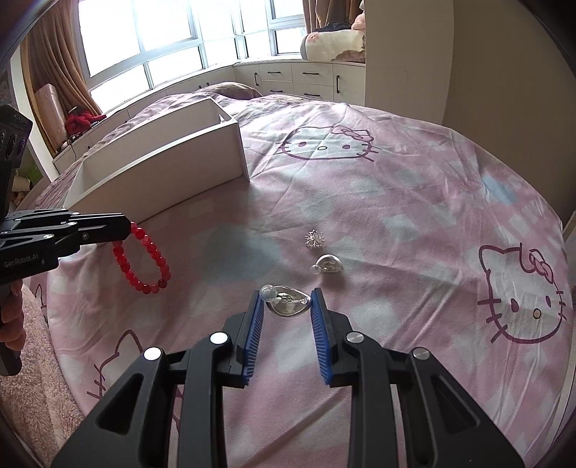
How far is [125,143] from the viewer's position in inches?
12.08

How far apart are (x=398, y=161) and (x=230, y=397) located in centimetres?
34.3

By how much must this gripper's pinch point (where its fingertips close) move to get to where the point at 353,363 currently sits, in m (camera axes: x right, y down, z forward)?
(0.022, 0.008, -0.061)

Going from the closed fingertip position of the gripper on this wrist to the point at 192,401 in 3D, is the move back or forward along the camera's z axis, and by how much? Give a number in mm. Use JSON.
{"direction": "back", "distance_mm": 85}

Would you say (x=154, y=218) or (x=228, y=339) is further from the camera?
(x=154, y=218)

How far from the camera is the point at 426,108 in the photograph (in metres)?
0.671

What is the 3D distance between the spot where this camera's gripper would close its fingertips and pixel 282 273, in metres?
0.081

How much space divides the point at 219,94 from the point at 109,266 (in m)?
0.608

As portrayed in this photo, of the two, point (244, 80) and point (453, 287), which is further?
point (244, 80)

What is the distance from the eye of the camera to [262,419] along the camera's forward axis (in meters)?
0.122

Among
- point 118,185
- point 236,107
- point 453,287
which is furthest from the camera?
point 236,107

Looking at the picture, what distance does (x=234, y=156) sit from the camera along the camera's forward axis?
11.83 inches

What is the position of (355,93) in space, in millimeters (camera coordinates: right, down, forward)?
(423, -923, 1126)

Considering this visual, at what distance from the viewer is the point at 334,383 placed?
6.5cm

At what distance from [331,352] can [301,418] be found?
0.322ft

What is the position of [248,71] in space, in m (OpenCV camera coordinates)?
(-0.346, -1.484, 1.511)

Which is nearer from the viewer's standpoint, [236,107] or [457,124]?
[236,107]

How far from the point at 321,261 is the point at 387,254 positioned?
2.55 inches

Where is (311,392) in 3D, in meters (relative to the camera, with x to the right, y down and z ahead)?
(0.017, 0.111, 0.133)

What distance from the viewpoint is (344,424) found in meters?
0.112

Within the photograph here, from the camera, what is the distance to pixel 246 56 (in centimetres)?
205.2

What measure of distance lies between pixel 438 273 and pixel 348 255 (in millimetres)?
92

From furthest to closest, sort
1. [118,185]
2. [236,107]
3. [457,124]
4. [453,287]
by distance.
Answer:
[457,124] → [236,107] → [118,185] → [453,287]

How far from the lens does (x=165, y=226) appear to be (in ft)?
0.894

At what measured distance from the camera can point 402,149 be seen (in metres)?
0.296

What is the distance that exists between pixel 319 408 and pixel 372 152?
0.324m

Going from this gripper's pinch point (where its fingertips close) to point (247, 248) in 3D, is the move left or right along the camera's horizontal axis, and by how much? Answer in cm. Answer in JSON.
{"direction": "left", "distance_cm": 4.5}
